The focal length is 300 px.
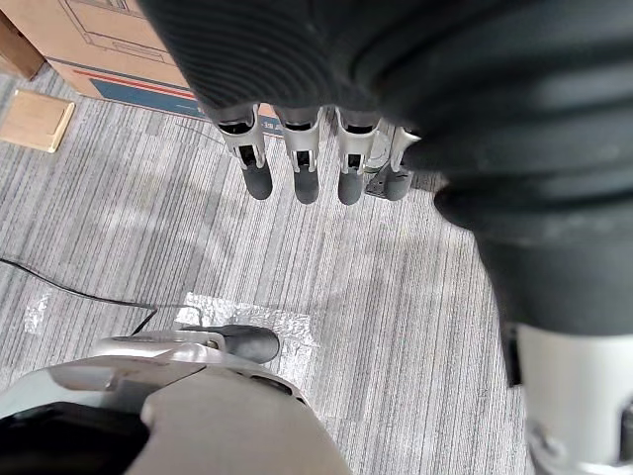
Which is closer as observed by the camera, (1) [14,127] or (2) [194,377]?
(2) [194,377]

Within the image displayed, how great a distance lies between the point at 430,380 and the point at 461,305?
159mm

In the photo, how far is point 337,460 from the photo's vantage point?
12.0 centimetres

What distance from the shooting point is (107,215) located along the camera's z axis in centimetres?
52.7

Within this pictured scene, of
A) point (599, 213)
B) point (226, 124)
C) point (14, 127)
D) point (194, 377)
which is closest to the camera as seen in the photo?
point (599, 213)

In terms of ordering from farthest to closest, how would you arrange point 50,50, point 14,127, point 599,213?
1. point 14,127
2. point 50,50
3. point 599,213

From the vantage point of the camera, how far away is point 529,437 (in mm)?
62

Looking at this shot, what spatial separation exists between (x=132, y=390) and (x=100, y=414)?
0.044ft

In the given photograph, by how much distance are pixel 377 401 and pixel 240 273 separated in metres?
0.346

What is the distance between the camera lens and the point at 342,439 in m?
0.536

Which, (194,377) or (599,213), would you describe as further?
(194,377)

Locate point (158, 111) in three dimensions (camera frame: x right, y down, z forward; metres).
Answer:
(-0.307, -0.248, 0.549)

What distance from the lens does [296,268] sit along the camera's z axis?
55.7cm

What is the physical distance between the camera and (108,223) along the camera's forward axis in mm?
526

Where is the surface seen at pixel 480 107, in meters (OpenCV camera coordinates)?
(0.024, -0.022, 0.047)

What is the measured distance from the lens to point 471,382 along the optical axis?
586 millimetres

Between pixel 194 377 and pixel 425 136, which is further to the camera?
pixel 194 377

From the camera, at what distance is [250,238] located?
55.3 centimetres

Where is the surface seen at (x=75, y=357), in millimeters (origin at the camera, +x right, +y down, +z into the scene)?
(-420, 188, 498)

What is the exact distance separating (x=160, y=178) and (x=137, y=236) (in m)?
0.111

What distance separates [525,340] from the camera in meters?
0.050

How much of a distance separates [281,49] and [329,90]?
0.016 m

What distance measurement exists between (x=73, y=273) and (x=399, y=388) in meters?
0.615
